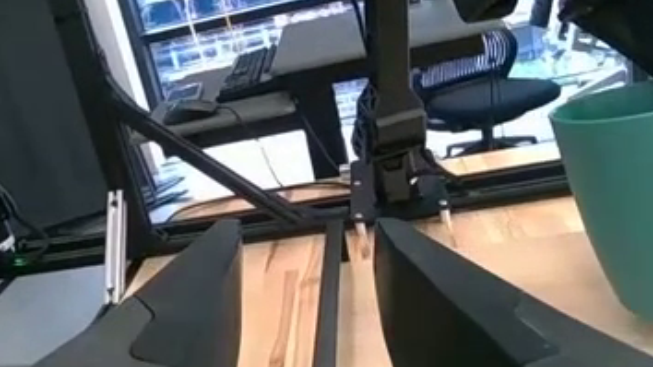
Tell me the distance from the camera to point 23,189. (in cm) A rough figure will do.
=> 312
Depth of point 294,203 from the viewer? (in cm) A rough figure will do.
=> 89
What's the camera depth reading for point 165,196? (in cm) A rough figure will do.
=> 89
Would you say point 192,48 or point 397,0 is farther from the camera?
=> point 192,48
Could you tell me how far apart point 596,216 and point 192,48 really are? (in cm) A rough figure will do.
=> 378
Pick the nearer of point 54,96 and point 596,216.
=> point 596,216
Measure point 294,203 to point 165,196, straight line. (in cm) A rough figure will do.
=> 19
